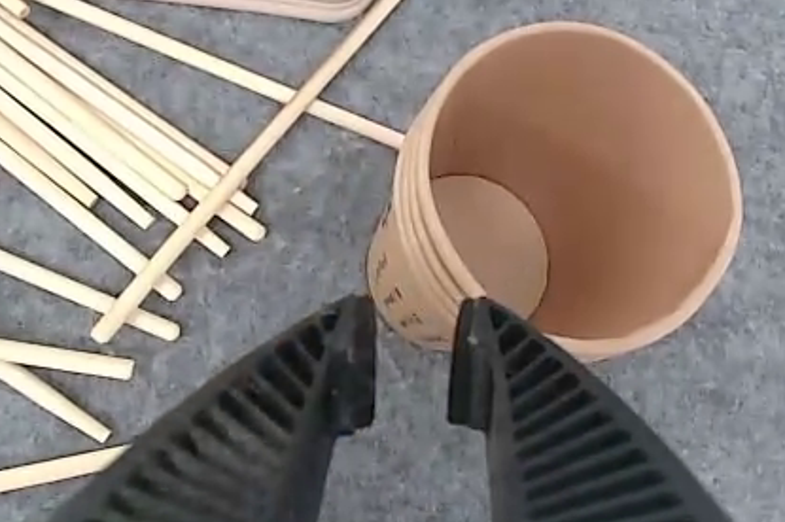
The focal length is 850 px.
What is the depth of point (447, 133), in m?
0.227
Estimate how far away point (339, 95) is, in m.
0.290
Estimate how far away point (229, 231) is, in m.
0.266
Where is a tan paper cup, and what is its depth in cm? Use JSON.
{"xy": [566, 186], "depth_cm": 25.5}
